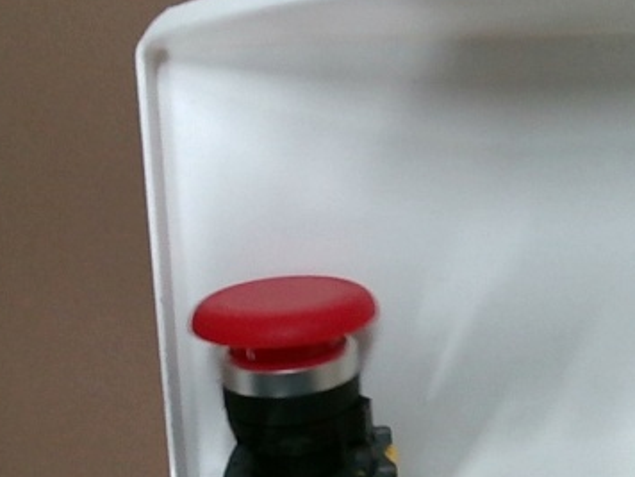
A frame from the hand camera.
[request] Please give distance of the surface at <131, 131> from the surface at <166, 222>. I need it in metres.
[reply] ~0.165 m
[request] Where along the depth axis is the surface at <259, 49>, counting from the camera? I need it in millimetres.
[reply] ~145 mm
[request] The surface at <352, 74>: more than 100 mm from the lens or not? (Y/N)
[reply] Y
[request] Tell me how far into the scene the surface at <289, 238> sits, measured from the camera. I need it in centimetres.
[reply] ~15.6 cm
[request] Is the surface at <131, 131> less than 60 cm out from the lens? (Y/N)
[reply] Y
